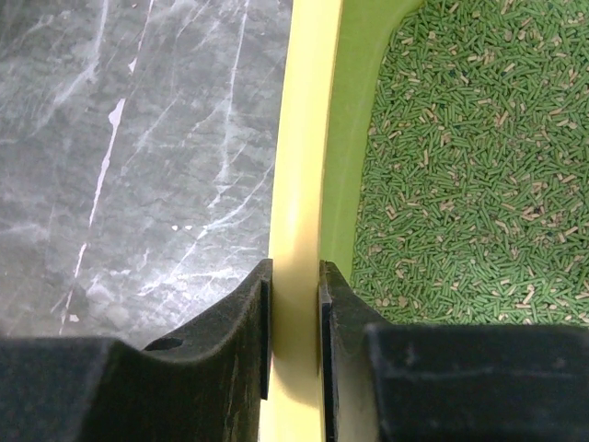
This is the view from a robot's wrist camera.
- Could you estimate how far the spot at <355, 312> is from the camera? Reply in plain English.
- That's 9.1cm.
- Depth of the spot at <112, 98> from the viewer? Reply in plain English.
- 29.3cm, roughly.
- What is the depth value of the spot at <19, 202>? Reply in plain English.
- Maybe 32.9cm.
- How far is the spot at <189, 284> from me, looking through this camera? Reply in plain English.
- Looks like 29.1cm.
- distance from the spot at <189, 284> to the spot at <203, 128>? Reply in plain English.
- Best guess: 11.1cm.
- Is the spot at <436, 94> out past 34cm from the camera?
- no
